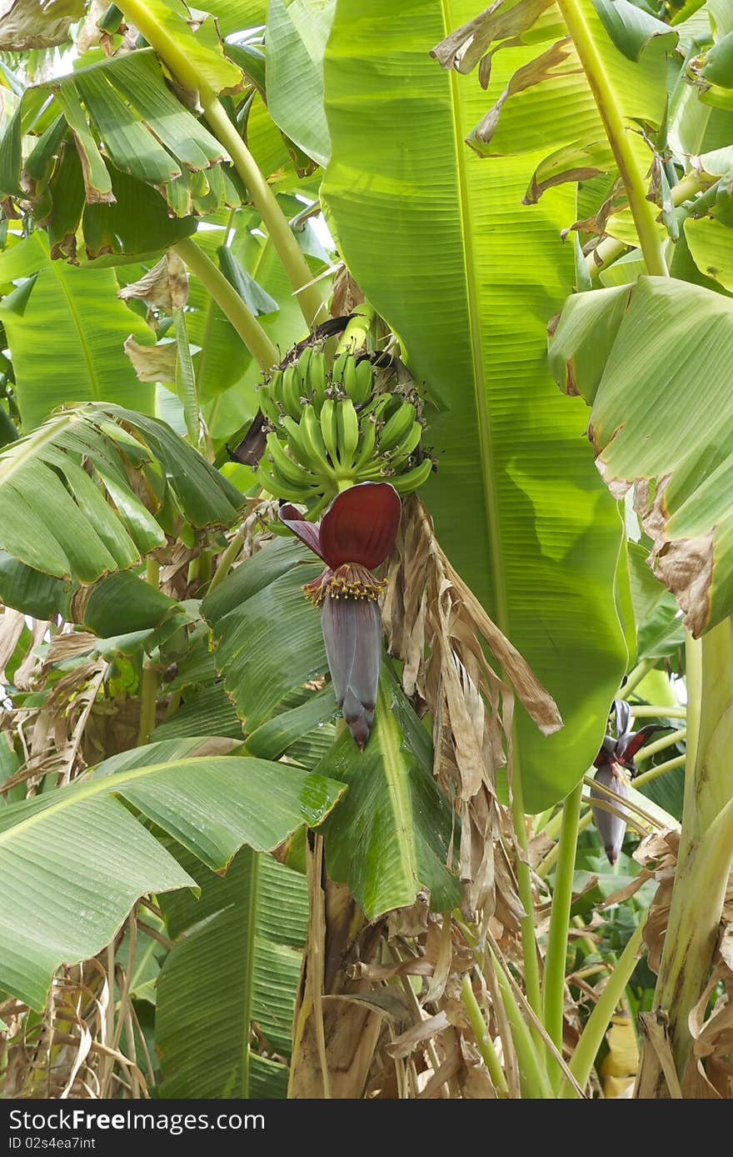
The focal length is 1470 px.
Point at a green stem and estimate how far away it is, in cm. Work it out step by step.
Position in the image: (560, 919)
Edge pixels: (559, 1074), (581, 780)
Apparent size = √((581 − 559)² + (1074 − 780)²) = 295 px
Real size ≈ 42.9 cm
Distance from the camera = focal length × real size ÷ apparent size = 1470 × 42.9 ÷ 295 = 213.8 cm
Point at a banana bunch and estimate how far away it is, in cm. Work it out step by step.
Position in the image: (336, 429)
Edge pixels: (265, 415), (431, 459)
Apparent size = √((431 − 265)² + (459 − 415)²) = 172 px
Real size ≈ 22.8 cm
Distance from the camera = focal length × real size ÷ apparent size = 1470 × 22.8 ÷ 172 = 194.9 cm
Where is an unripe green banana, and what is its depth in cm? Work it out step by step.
Position in the image: (347, 432)
Edge pixels: (346, 398), (348, 468)
Apparent size = √((348 − 346)² + (468 − 398)²) = 70 px
Real size ≈ 9.0 cm
Distance from the camera = focal length × real size ÷ apparent size = 1470 × 9.0 ÷ 70 = 189.0 cm
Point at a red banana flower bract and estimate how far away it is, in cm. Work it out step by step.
Position in the image: (351, 591)
Edge pixels: (349, 488), (358, 746)
Apparent size = √((358 − 349)² + (746 − 488)²) = 258 px
Real size ≈ 32.1 cm
Distance from the camera = focal length × real size ÷ apparent size = 1470 × 32.1 ÷ 258 = 182.9 cm
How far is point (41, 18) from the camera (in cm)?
222.3
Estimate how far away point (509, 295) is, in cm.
205.3
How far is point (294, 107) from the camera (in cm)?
223.6
